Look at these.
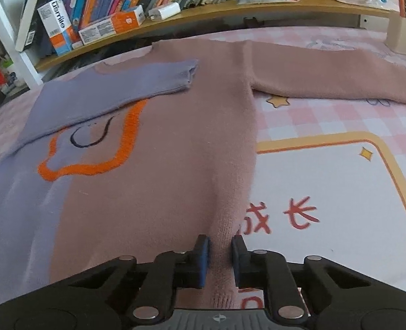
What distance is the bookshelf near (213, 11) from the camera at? 41.7 cm
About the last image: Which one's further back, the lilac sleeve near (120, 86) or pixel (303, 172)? The lilac sleeve near (120, 86)
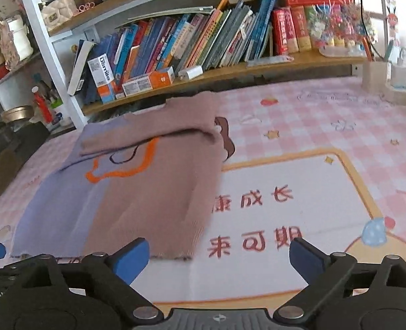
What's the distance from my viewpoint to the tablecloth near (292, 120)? 41.0 cm
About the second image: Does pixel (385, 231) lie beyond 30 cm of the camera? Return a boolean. False
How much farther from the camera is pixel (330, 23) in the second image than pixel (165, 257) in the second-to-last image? 40.3 cm
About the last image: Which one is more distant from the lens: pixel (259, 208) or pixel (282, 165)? Pixel (282, 165)
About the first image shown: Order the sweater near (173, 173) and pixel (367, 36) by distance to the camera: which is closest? The sweater near (173, 173)
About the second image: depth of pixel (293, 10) 56.6 cm
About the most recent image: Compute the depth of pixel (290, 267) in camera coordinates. 20.2 cm
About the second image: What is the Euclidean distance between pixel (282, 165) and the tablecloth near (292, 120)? 13.0 cm
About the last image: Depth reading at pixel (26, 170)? 60.2 cm
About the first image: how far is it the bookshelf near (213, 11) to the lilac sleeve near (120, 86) 24.8 cm
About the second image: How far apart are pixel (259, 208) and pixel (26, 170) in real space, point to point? 68.2 cm
